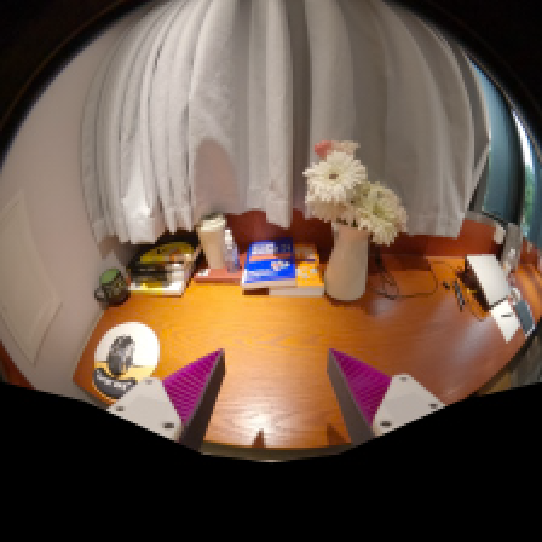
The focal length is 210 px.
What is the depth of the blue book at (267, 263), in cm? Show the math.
True size: about 14.1 cm
Endpoints: (246, 265), (294, 261)
Apparent size = sqrt((294 - 246)^2 + (265 - 261)^2) = 48 px
Depth = focal length * true size / apparent size = 210 * 14.1 / 48 = 61.7 cm
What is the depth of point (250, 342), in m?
0.466
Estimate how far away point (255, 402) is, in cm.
34.9
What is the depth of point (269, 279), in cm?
55.4
